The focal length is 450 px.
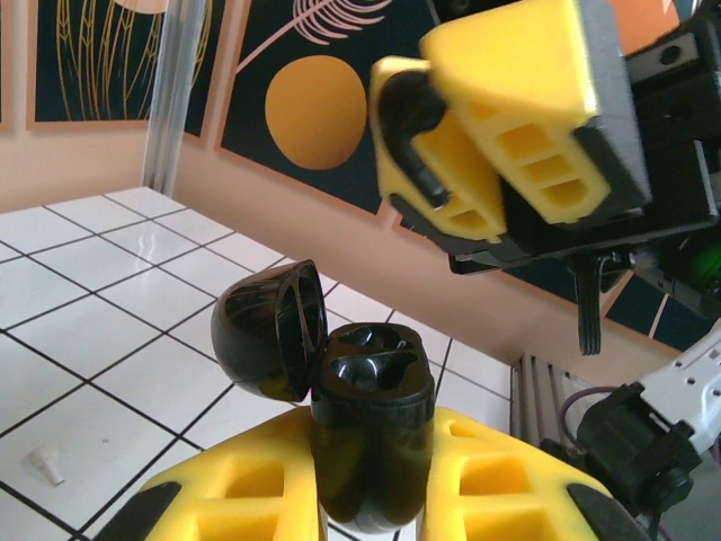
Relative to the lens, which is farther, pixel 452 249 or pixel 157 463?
pixel 157 463

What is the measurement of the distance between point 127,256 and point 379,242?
38.2 cm

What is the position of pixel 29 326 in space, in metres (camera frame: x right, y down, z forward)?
(-0.317, 0.051, 0.426)

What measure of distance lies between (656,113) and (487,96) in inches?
3.05

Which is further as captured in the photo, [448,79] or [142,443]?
[142,443]

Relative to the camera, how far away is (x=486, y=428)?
3.11 inches

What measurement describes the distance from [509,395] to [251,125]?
0.593 metres

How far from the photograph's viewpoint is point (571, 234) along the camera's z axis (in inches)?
5.84

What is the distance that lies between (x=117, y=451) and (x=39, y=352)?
0.444 feet

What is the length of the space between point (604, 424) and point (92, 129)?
76.4cm

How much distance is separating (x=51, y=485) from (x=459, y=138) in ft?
1.177

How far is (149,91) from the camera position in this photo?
741mm

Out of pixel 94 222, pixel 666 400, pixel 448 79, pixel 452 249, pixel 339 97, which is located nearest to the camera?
pixel 448 79

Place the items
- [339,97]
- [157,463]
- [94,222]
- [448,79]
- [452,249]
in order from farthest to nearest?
[339,97]
[94,222]
[157,463]
[452,249]
[448,79]

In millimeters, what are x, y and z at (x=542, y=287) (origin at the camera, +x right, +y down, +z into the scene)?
(291, 24, 702)

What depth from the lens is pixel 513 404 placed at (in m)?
0.597

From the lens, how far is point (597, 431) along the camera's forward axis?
0.396 metres

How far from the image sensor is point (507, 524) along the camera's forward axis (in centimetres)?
5.8

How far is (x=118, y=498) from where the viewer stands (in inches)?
12.50

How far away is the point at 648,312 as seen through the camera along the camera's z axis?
66.5 cm

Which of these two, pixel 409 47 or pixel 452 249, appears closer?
pixel 452 249

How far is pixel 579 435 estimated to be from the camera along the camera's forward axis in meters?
0.408

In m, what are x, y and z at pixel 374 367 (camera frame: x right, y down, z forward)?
(0.003, 0.017, 0.079)
